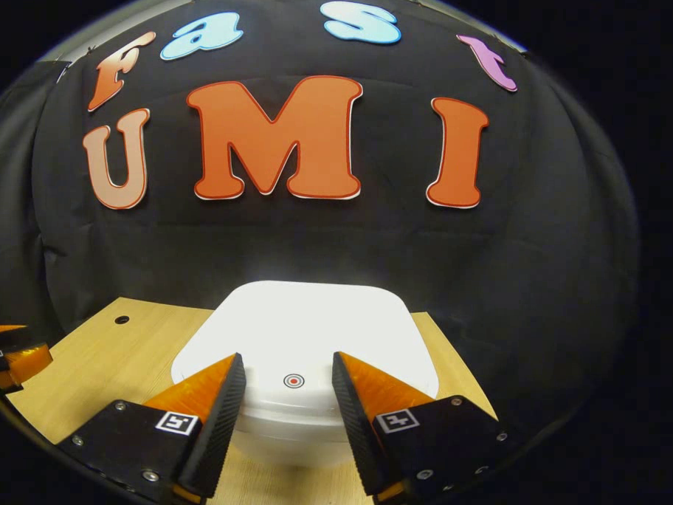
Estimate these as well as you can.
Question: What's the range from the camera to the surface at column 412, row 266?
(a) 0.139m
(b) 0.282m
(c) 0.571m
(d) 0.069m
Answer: (c)

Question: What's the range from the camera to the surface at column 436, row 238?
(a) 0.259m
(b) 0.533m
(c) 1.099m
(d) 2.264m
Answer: (b)

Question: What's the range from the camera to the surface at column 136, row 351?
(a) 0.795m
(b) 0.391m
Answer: (b)

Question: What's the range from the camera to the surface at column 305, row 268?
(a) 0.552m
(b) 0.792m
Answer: (a)

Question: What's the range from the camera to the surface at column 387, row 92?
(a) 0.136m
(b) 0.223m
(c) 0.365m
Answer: (c)

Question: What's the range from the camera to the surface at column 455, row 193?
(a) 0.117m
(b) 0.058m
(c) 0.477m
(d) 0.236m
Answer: (c)

